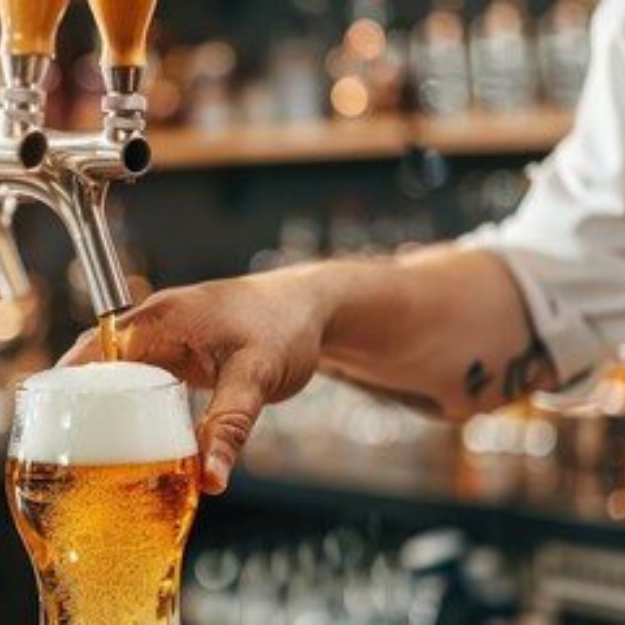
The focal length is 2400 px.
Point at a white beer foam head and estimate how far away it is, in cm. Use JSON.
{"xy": [102, 415], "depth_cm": 112.6}
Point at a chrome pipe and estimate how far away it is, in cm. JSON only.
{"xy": [84, 233], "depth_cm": 114.5}
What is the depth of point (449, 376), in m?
1.665
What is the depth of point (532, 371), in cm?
171.1
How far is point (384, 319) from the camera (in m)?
1.568
